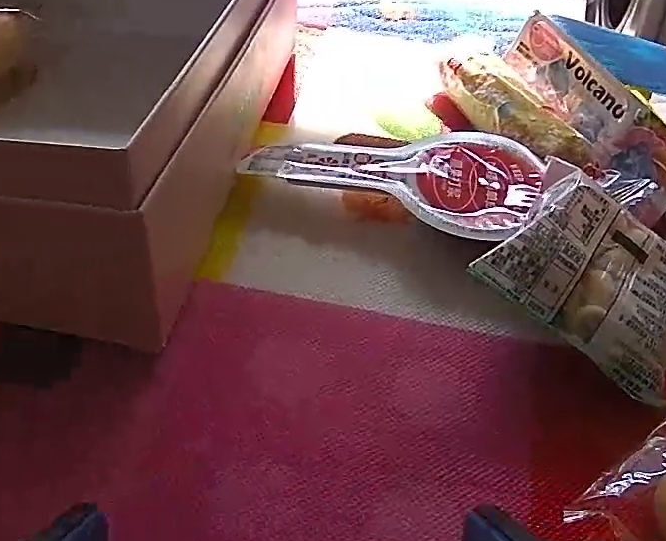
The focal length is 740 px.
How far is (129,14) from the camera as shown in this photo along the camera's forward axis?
343 millimetres

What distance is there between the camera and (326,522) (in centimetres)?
17.8

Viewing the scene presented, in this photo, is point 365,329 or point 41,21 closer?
point 365,329

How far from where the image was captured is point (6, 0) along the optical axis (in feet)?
1.139

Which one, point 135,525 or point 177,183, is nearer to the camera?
point 135,525

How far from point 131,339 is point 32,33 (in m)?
0.222

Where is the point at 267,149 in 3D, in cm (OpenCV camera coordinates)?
(-2.4, -4.6, 27.6)

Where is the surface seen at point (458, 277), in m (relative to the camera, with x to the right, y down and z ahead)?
(0.042, 0.002, 0.244)

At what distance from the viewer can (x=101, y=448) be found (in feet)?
0.620

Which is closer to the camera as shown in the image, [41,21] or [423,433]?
[423,433]

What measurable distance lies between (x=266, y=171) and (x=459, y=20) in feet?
0.587

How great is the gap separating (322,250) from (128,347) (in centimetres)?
7.4

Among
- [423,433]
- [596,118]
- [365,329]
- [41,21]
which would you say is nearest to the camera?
[423,433]

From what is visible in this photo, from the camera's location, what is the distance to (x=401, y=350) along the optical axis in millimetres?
220

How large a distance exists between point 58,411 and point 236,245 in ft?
0.274

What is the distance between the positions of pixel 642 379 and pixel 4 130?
0.258 meters

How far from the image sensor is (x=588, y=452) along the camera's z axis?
19.8cm

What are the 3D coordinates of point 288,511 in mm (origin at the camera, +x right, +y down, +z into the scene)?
(-11, 61, 180)

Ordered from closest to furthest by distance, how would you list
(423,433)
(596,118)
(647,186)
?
(423,433) → (647,186) → (596,118)

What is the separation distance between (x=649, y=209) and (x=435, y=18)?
0.595 ft

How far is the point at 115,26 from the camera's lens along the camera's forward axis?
1.137 ft

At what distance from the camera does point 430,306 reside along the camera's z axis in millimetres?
234

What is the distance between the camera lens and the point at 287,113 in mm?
312
